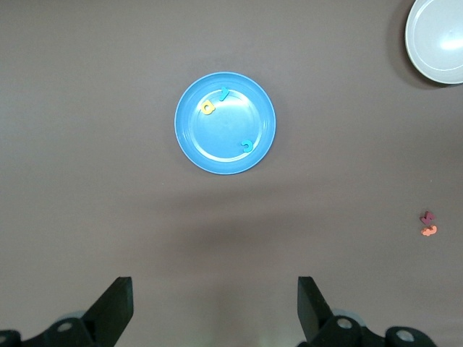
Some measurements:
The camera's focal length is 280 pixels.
Prompt: Could you tell me the width of the blue plate?
Response: Best guess: 19.9cm.

Prompt: Where along the depth axis is the blue plate, counting from the camera?
Response: It's about 56.9cm away.

